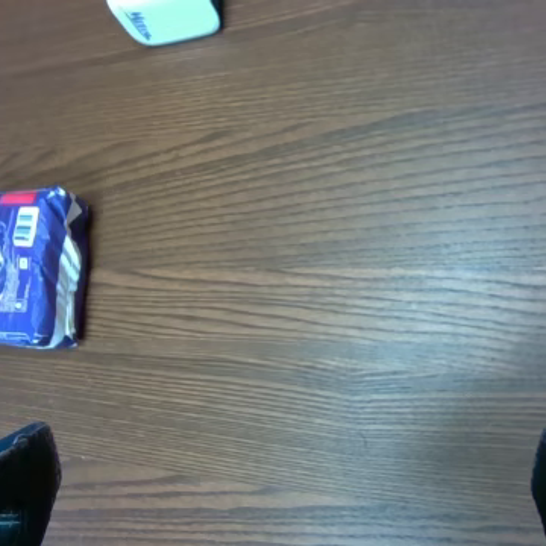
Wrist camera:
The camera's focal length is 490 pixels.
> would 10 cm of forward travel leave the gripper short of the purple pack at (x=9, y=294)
Yes
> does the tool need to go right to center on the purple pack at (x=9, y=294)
No
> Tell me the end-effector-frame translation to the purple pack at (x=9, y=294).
Left: 23.2 cm, down: 11.2 cm and forward: 28.0 cm
